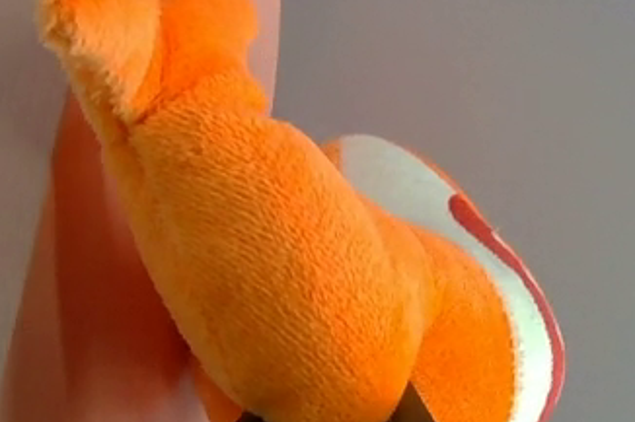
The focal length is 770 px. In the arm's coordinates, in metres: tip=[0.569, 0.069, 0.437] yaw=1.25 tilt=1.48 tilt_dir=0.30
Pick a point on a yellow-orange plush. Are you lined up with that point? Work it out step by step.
Yellow-orange plush: pixel (330, 277)
Spot straight below the gripper: (119, 347)
Gap right in the picture ~ 0.027 m
Gap up in the picture ~ 0.031 m
Picture right, in the arm's axes = (cos(yaw), sin(yaw)) = (cos(1.25), sin(1.25)) = (0.315, 0.949)
Picture up, in the arm's axes = (-sin(yaw), cos(yaw)) = (-0.949, 0.315)
Move = gap right * picture right + gap up * picture up = 0.027 * (0.315, 0.949) + 0.031 * (-0.949, 0.315) = (-0.021, 0.035) m
Target = tip + move = (0.569, 0.069) + (-0.021, 0.035) = (0.548, 0.104) m
Distance to move = sqrt((-0.021)**2 + 0.035**2) = 0.041 m
Lined up (within 0.02 m)? 0.041 >= 0.02, so no
